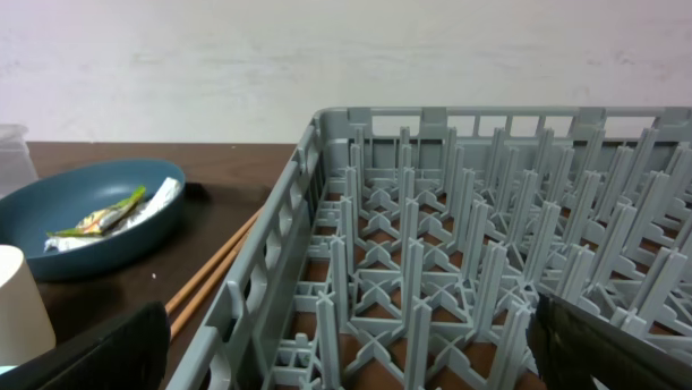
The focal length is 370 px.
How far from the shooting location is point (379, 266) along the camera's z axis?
344 mm

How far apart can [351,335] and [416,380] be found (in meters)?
0.069

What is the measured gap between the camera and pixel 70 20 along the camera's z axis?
1.879 feet

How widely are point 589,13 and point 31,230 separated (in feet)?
2.438

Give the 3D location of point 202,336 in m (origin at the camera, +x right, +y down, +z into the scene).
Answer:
(-0.070, 0.068, 0.177)

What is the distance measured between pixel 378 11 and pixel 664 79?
1.375ft

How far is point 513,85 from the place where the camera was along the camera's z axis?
0.549 metres

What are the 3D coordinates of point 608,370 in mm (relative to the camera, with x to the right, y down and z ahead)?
(49, 33, 69)

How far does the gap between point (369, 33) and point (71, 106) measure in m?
0.544

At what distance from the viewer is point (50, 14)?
57.1 centimetres

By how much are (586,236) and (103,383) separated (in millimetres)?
419

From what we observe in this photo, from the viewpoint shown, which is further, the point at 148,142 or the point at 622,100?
the point at 148,142

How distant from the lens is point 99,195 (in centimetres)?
46.5

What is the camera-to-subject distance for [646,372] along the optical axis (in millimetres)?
63

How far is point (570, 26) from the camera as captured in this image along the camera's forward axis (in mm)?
503

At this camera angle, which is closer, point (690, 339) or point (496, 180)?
point (690, 339)

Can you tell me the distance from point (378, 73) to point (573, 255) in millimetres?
404

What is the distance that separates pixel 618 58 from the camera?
516 mm

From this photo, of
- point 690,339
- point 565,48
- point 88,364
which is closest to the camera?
point 88,364

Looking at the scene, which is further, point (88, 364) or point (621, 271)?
point (621, 271)

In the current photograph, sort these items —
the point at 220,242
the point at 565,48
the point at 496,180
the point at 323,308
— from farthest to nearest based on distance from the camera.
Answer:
the point at 565,48
the point at 496,180
the point at 220,242
the point at 323,308

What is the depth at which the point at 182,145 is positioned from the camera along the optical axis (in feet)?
2.145

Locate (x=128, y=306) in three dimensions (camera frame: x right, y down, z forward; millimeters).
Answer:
(-192, 99, 322)
